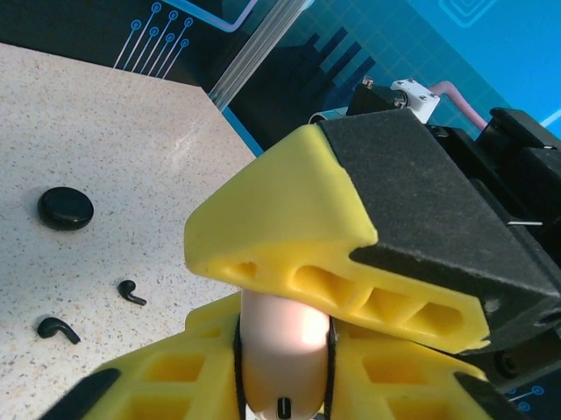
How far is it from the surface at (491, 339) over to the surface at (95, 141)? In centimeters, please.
I'd say 48.7 cm.
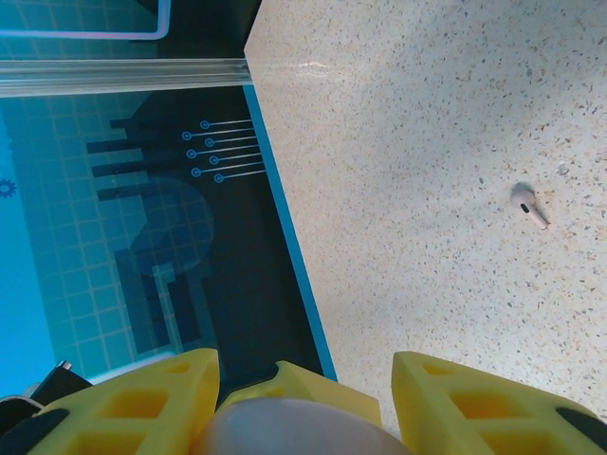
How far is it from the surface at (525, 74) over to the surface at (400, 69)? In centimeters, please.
I'd say 12.9 cm.
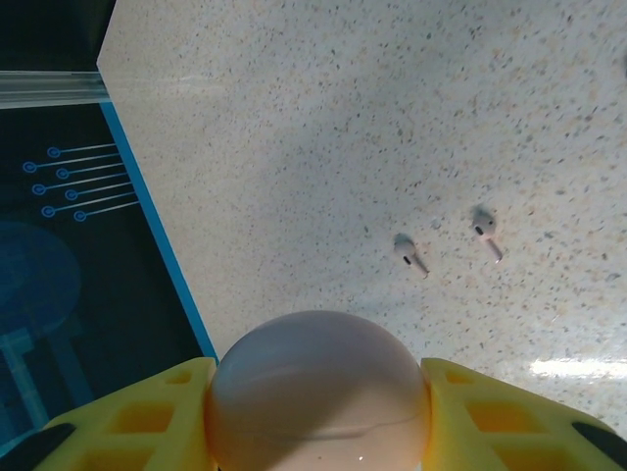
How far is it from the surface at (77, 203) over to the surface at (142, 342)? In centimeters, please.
I'd say 25.0 cm.
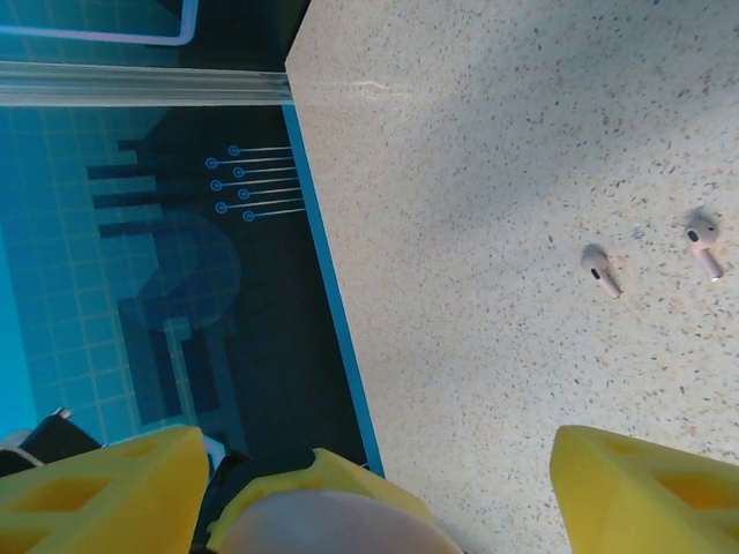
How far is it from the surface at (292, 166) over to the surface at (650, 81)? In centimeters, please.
I'd say 59.8 cm.
